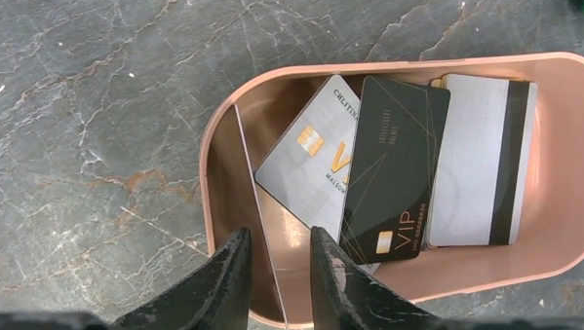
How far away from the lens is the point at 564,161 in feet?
0.72

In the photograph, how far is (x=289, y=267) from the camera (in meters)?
0.20

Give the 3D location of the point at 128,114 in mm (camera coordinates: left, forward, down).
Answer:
(70, 180, -22)

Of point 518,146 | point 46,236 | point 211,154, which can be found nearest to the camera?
point 211,154

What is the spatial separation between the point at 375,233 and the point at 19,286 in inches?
6.26

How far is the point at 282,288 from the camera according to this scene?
185 mm

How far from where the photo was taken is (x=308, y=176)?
0.565ft

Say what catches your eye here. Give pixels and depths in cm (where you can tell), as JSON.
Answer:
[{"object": "black VIP card", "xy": [396, 168], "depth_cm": 19.4}, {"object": "grey-white card", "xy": [307, 168], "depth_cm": 17.1}, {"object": "white striped card", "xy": [473, 165], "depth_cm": 21.4}, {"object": "thin card", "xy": [255, 215]}]

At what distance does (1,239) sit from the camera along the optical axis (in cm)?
17.2

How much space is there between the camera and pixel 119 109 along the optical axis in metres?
0.18

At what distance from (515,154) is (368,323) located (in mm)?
186

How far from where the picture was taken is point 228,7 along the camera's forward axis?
0.19m

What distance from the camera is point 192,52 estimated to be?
0.18 metres

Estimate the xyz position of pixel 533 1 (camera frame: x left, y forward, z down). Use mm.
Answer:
(-126, 225, -85)

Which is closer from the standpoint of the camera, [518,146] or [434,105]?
[434,105]

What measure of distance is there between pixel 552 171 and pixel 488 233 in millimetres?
48

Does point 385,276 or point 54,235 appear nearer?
point 54,235

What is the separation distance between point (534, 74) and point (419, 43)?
5.8 centimetres
